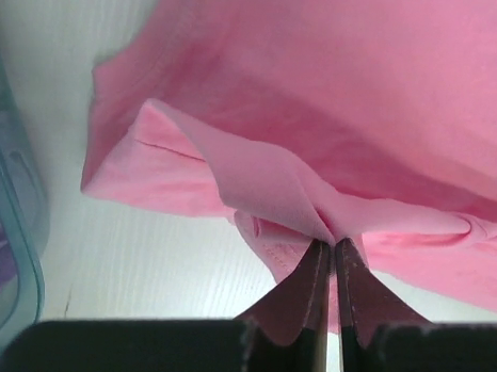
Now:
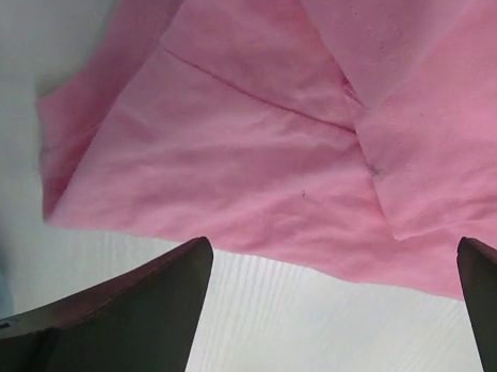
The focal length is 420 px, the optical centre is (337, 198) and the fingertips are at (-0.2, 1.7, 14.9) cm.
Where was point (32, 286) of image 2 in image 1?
[61, 228]
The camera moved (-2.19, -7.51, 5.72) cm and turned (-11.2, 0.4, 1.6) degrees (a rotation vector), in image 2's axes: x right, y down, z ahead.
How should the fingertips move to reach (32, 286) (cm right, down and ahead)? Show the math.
Same point in image 1: (61, 228)
Lens distortion: small
Corrected for the turn = (61, 228) rotated by (11.2, -0.4, -1.6) degrees = (56, 153)
Disparity in y = 153 − 286 = -133 px
Pixels from centre = 153 − 198 = -45 px
Depth = (focal length × move down − pixels from centre × move ahead) / disparity = (420 × (-7.51) − (-45) × 5.72) / (-133) = (-3154.2 − (-257.4)) / (-133) = -2896.8 / (-133) = 21.8 cm
Right of the camera ≈ -16.1 cm
Down from the camera ≈ 4.6 cm
From the fingertips = (right, down, depth) − fingertips = (-16.1, 4.6, 21.8) − (-0.2, 1.7, 14.9) = (-15.9, 2.9, 6.9) cm
Between the fingers? no
